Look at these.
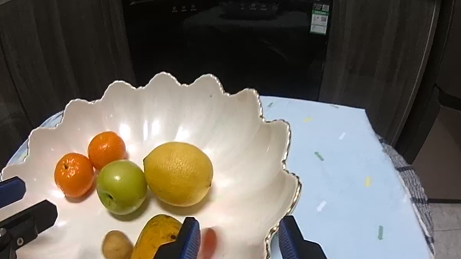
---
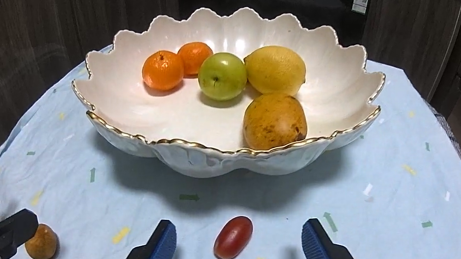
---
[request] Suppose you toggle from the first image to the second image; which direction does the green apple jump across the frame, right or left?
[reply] right
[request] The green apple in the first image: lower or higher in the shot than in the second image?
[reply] lower
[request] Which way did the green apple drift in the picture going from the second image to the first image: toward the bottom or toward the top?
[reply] toward the bottom
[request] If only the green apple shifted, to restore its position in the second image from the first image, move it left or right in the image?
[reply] right
